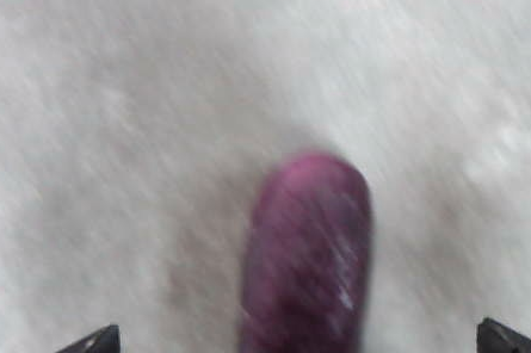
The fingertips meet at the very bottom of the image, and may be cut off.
How far do the arm's fingertips sit from the eggplant located at (301, 323)?
=> 2.8 centimeters.
